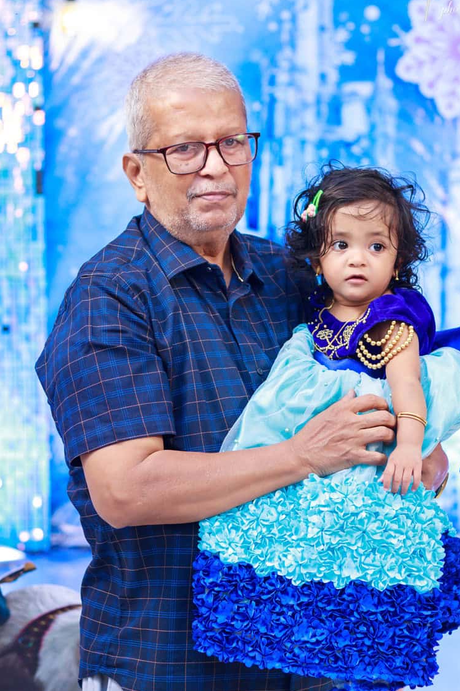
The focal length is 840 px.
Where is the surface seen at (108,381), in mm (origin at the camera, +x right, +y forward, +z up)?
(-219, 1505, -64)

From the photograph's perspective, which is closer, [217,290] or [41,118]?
[217,290]

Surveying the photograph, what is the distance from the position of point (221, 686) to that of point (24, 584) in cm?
213

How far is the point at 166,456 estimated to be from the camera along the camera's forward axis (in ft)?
4.81

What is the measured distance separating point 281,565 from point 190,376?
1.30 feet

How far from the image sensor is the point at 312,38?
3.69 m

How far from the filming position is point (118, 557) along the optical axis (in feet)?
5.34

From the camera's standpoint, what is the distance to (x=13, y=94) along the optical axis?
3.61 metres

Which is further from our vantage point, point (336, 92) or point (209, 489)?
point (336, 92)

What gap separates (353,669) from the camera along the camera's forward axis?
4.63ft

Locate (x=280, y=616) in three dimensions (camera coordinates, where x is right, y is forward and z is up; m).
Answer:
(0.09, 1.44, -0.47)

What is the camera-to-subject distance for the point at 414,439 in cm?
150

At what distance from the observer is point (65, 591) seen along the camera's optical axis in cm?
315

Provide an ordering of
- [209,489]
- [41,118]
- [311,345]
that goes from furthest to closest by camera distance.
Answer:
[41,118] → [311,345] → [209,489]

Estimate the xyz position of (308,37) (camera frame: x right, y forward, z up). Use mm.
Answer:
(342, 3688, 1347)

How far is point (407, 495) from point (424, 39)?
9.18 feet

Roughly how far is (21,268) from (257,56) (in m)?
1.39

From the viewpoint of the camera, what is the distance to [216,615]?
146 centimetres

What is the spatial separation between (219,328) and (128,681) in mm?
701

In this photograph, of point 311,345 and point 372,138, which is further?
point 372,138

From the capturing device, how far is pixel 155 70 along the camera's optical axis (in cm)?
174

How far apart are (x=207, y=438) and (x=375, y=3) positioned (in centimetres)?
277

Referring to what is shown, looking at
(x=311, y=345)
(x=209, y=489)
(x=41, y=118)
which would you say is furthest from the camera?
(x=41, y=118)
